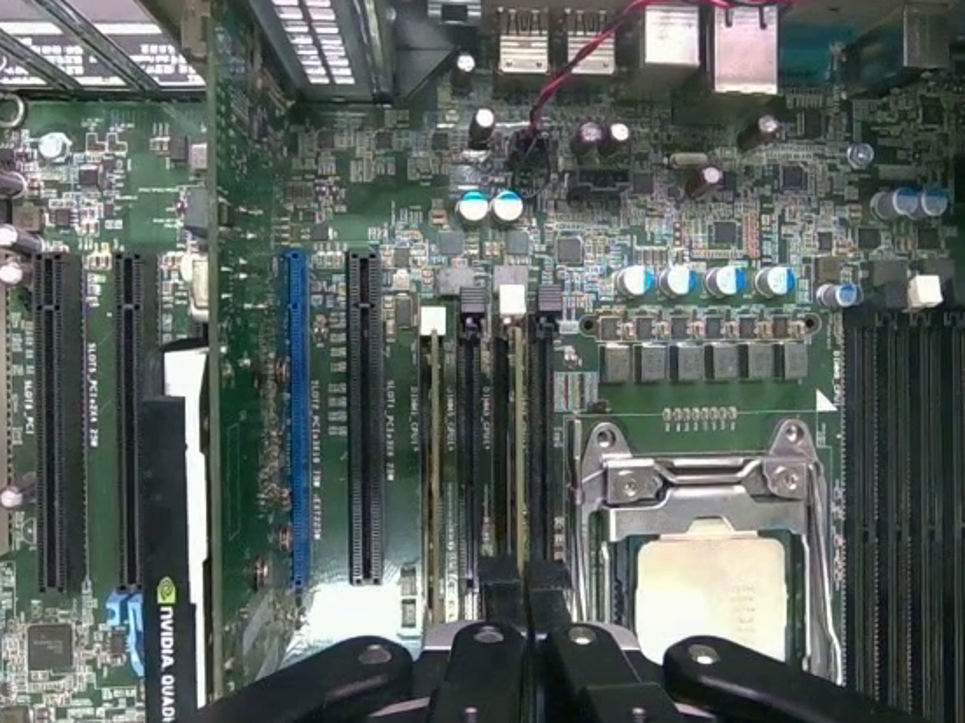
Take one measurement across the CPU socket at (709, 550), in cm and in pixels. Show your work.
Actual size ≈ 7.6 cm
Endpoints: (572, 550), (831, 550)
Size in the image = 831 − 572 = 259 px
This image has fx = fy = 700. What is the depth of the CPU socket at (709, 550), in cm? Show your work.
Depth = focal length × actual size ÷ size in the image = 700 × 7.6 ÷ 259 = 20.5 cm
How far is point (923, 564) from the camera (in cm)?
20.1
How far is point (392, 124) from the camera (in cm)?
19.5
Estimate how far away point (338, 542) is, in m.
0.194
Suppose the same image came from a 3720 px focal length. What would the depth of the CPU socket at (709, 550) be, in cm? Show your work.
Depth = focal length × actual size ÷ size in the image = 3720 × 7.6 ÷ 259 = 109.2 cm
